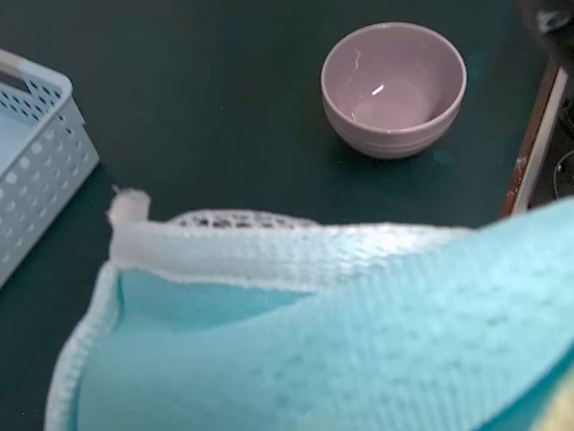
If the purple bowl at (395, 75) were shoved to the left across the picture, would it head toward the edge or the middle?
The middle

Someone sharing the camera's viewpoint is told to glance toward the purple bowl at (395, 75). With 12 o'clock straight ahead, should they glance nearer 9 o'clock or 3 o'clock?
3 o'clock

